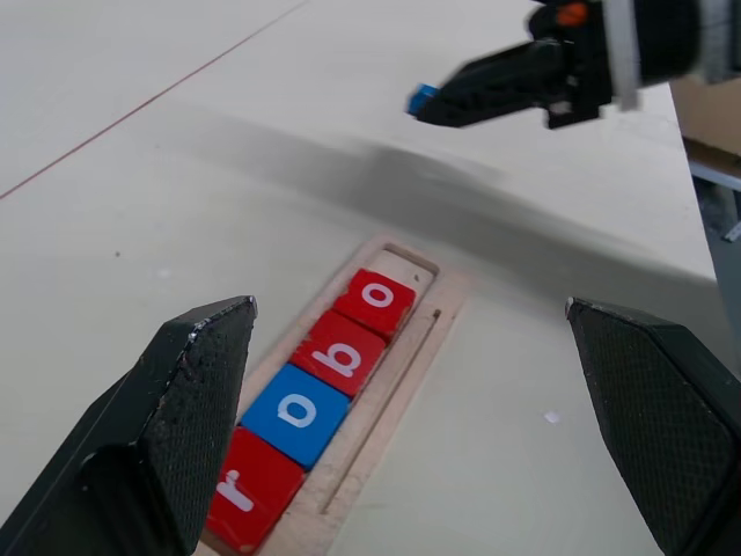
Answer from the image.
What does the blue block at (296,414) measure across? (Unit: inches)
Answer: roughly 1.2 in
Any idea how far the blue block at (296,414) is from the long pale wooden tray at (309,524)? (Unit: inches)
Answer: I'd say 1.5 in.
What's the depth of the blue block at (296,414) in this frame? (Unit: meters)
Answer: 0.172 m, roughly.
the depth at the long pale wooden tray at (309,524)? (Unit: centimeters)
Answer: Approximately 15.3 cm.
